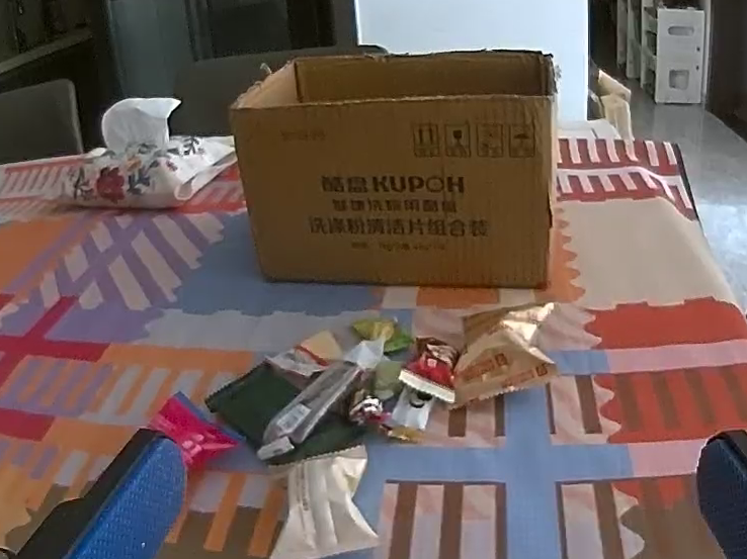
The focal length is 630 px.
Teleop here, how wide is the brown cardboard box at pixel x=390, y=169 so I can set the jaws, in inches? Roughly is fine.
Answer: My estimate is 9 inches.
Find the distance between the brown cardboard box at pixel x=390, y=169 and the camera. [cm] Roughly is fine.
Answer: 43 centimetres from the camera.
